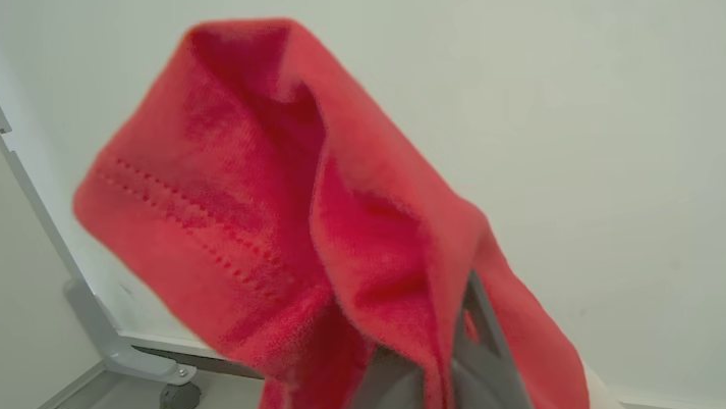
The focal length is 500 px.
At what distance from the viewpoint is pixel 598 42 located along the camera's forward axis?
17.20 inches

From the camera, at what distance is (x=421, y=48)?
52.7 cm

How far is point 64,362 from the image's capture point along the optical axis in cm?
90.1

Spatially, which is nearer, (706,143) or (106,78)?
(706,143)

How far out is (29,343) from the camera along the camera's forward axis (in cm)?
86.4

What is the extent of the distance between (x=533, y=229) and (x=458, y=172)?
10.7 cm

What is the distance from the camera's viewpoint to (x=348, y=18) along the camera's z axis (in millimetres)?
554

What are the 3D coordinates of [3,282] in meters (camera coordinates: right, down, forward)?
(-0.544, 0.122, 0.844)

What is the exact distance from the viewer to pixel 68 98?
828 mm

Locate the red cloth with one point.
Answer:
(268, 198)

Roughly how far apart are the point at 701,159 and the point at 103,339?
96.5cm

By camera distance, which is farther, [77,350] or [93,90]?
[77,350]

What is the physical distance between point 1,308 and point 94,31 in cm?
44.5

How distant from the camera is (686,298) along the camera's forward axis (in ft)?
1.572

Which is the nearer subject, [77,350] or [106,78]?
[106,78]

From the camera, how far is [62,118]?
2.818 feet

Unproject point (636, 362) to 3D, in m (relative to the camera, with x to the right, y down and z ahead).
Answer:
(0.333, 0.191, 0.540)

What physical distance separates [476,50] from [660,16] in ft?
0.560
